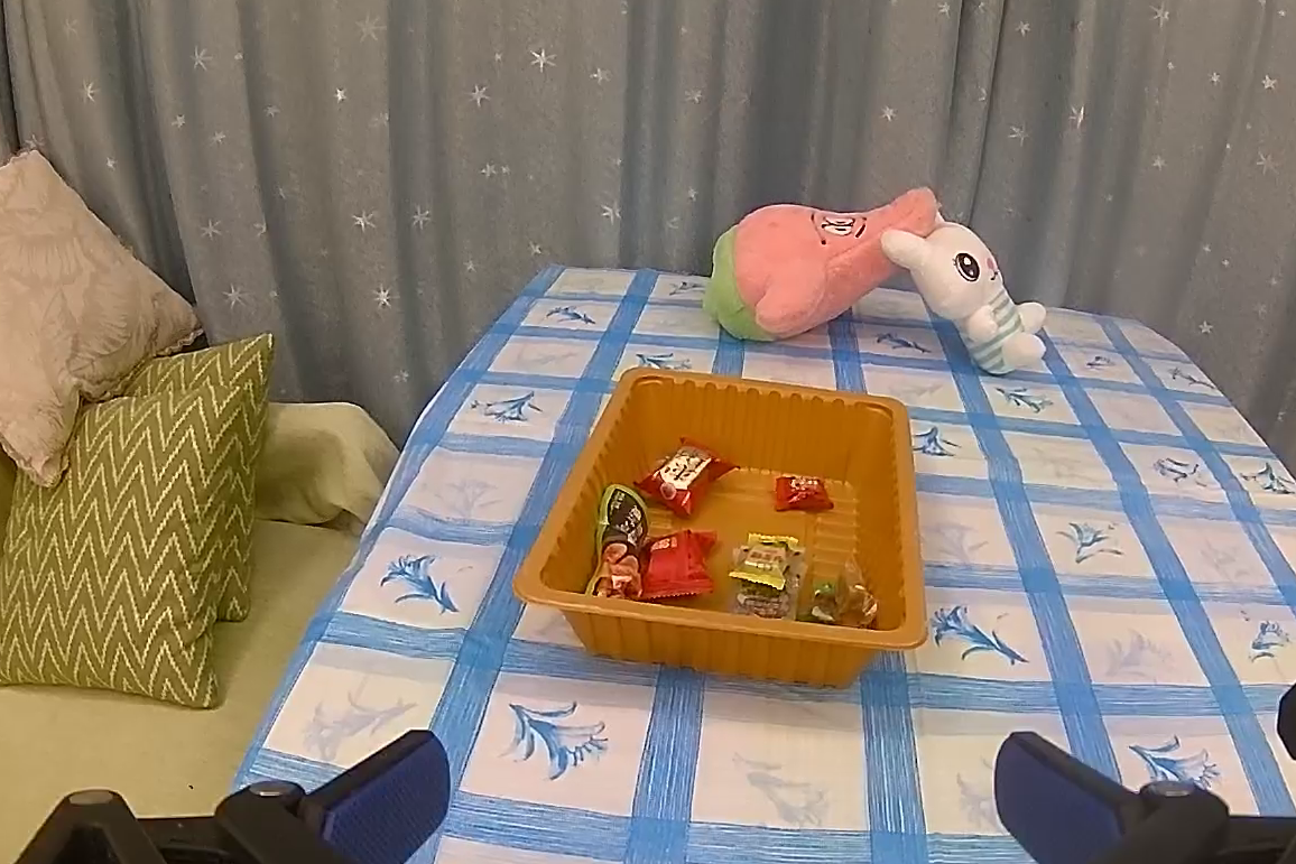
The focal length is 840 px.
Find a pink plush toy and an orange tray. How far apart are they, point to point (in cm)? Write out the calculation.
Pink plush toy: at (792, 268), depth: about 76.7 cm
Orange tray: at (848, 440), depth: about 63.0 cm
Offset across the image: about 18.4 cm
Depth offset = 76.7 - 63.0 = 13.7 cm
Total distance = sqrt(offset across the image^2 + depth offset^2) = sqrt(18.4^2 + 13.7^2) = 22.9 cm
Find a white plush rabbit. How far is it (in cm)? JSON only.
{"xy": [947, 263], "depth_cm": 74.6}
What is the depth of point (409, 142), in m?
0.946
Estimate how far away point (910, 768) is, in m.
0.426
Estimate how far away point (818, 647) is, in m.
0.434
